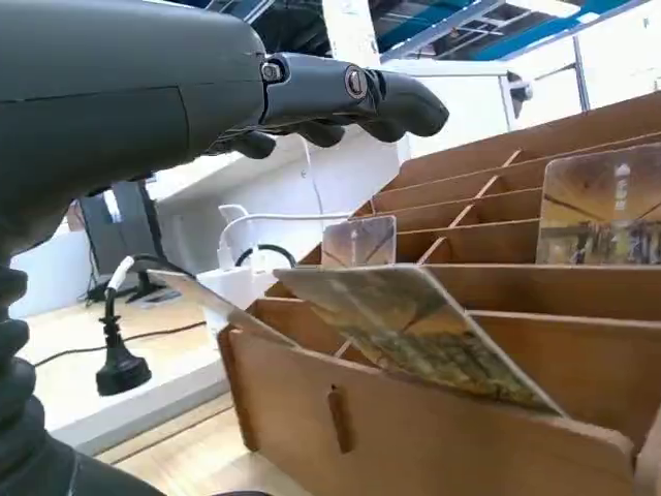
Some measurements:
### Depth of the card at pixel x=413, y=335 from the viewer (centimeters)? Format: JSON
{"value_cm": 10.1}

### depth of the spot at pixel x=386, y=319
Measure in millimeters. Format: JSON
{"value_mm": 102}

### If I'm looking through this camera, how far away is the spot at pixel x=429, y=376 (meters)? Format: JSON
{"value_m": 0.120}

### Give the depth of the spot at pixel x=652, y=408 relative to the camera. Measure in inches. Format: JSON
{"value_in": 4.0}

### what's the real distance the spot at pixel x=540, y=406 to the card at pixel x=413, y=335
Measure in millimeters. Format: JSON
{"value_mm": 32}

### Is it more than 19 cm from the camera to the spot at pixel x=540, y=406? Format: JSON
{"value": false}

